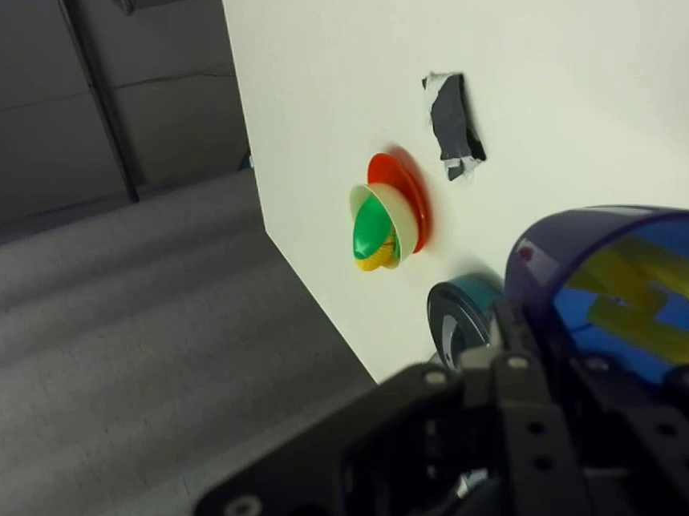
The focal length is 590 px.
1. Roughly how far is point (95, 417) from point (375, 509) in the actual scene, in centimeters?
144.9
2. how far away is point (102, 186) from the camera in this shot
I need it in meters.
3.765
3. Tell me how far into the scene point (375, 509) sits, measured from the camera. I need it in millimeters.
104
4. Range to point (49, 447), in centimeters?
135.1
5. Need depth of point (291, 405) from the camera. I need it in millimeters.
1378
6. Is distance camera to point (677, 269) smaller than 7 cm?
no
